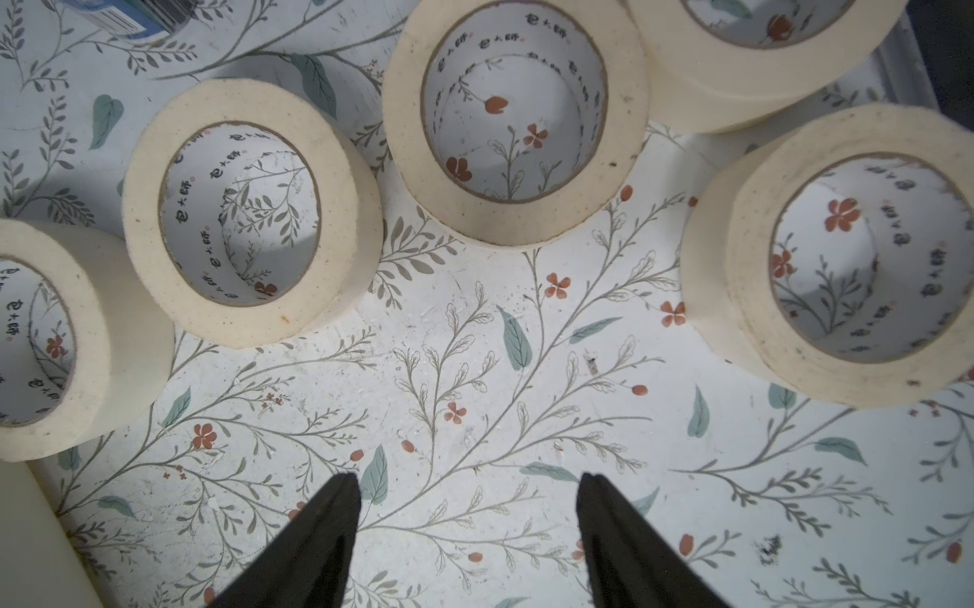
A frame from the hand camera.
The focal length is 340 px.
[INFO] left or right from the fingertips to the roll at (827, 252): right
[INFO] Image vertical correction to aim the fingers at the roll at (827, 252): up
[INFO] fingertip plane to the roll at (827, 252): 11 centimetres
